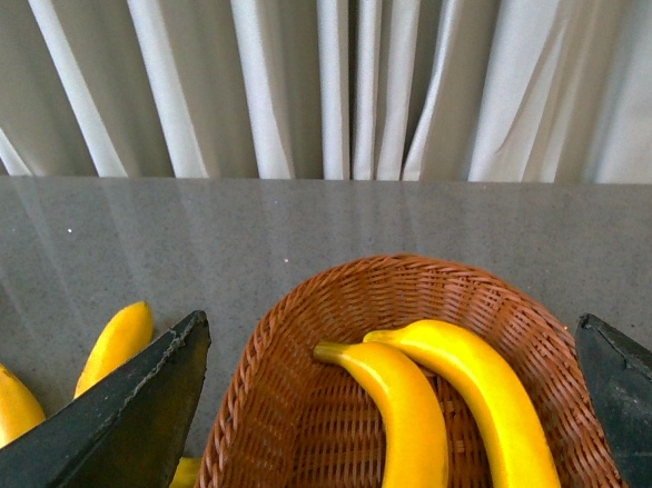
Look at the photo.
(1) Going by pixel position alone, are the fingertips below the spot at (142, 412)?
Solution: No.
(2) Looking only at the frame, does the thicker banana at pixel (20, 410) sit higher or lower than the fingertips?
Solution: In the frame, the thicker banana at pixel (20, 410) appears lower than the fingertips.
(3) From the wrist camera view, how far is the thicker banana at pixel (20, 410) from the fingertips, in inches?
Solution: Around 13.2 inches, I'd say.
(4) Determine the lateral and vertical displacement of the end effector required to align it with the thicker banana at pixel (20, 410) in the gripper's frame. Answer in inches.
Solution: It's 9.5 inches to the left and 7.7 inches down.
